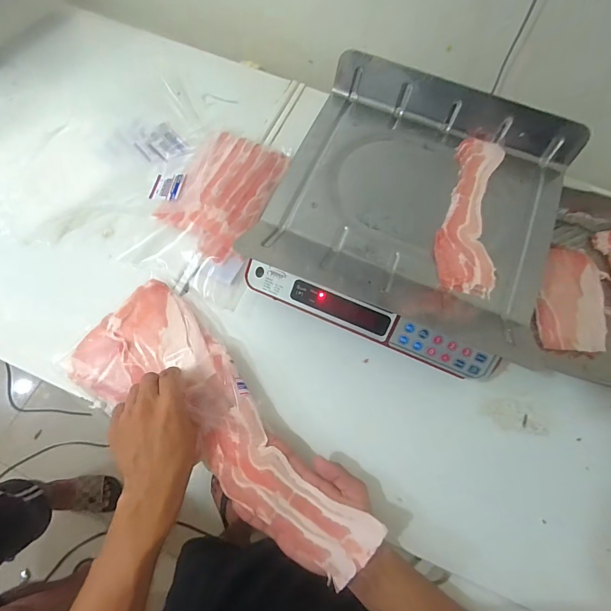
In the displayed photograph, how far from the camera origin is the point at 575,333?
20.31 inches

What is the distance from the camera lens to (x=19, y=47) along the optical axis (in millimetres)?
674

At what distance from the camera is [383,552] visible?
1.324ft

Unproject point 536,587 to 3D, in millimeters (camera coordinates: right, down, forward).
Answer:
(266, 324, 416)

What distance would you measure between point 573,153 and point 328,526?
1.824 feet

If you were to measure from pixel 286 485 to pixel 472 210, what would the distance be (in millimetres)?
403

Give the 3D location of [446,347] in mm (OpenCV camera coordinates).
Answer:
(181, 55, 465)

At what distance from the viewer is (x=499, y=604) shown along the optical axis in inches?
16.41

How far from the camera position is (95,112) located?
0.630 m

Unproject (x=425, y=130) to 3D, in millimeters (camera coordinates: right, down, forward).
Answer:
(173, -253, 521)

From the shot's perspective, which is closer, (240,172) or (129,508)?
(129,508)

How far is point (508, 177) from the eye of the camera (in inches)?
19.31

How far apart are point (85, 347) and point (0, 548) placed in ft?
2.273

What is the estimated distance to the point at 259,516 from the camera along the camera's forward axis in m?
0.398

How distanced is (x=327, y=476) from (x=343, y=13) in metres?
0.756

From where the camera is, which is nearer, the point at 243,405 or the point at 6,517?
the point at 243,405

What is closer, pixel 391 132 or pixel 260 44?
pixel 391 132

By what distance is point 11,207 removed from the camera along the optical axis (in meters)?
0.553

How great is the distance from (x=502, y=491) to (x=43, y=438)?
5.391 ft

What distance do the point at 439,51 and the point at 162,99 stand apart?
48.5 cm

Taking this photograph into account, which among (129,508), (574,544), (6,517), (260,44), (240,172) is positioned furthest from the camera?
(6,517)

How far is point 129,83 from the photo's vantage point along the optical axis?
0.660m

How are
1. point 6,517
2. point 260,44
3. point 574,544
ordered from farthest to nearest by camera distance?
point 6,517 → point 260,44 → point 574,544
